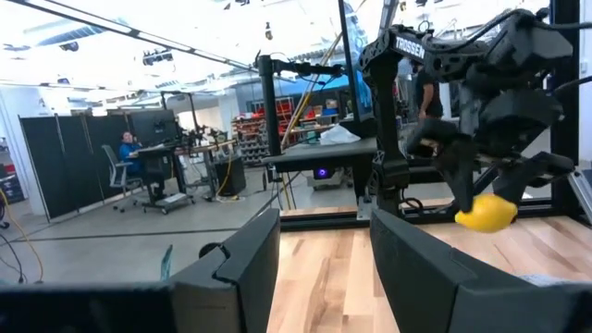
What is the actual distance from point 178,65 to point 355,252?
5.288 meters

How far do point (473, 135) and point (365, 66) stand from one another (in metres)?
0.382

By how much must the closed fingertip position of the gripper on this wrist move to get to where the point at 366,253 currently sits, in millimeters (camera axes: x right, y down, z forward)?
(144, 176, 566)

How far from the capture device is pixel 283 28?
479.6cm

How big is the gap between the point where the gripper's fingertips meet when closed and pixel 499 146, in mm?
321

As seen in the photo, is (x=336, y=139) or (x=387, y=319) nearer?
(x=387, y=319)

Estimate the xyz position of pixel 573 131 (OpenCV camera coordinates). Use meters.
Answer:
(0.614, -0.080, 0.662)

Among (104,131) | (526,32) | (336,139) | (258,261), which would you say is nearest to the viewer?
(258,261)

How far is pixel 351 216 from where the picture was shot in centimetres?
89.9

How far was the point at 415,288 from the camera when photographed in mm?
73

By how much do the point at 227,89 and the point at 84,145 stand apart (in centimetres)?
238.7

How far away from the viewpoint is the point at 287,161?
4.215ft

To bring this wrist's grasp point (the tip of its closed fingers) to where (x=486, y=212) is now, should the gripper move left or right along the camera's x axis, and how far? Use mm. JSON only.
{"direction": "right", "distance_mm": 184}

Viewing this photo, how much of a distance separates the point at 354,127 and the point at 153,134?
4148 mm

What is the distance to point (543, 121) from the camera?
32.3 centimetres

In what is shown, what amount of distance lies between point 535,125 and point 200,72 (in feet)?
18.018

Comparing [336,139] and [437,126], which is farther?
[336,139]

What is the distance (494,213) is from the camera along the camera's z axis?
305mm

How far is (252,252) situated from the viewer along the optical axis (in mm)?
70

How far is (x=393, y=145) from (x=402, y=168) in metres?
0.060

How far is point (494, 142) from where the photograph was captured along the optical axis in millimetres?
341

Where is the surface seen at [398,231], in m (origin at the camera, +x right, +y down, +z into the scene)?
(0.028, 0.018, 0.084)

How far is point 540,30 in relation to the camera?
0.316m

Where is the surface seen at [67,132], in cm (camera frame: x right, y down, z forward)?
(-331.3, -50.3, 426.0)

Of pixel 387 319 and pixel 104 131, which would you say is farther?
pixel 104 131

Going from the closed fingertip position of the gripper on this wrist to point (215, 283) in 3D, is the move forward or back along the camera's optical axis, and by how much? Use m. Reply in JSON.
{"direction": "back", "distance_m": 0.053}

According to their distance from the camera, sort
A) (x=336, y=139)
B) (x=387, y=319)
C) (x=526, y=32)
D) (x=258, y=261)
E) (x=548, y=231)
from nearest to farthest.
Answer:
1. (x=258, y=261)
2. (x=526, y=32)
3. (x=387, y=319)
4. (x=548, y=231)
5. (x=336, y=139)
